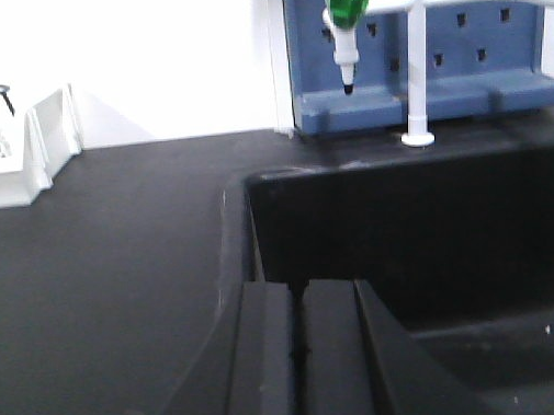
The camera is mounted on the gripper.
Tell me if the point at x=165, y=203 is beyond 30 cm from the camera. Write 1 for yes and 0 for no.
1
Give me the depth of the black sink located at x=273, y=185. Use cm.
69.7
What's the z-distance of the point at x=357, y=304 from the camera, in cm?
11.1
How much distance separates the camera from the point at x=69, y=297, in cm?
49.1
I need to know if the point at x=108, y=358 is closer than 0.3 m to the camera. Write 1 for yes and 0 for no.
0
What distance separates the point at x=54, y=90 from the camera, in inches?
30.6
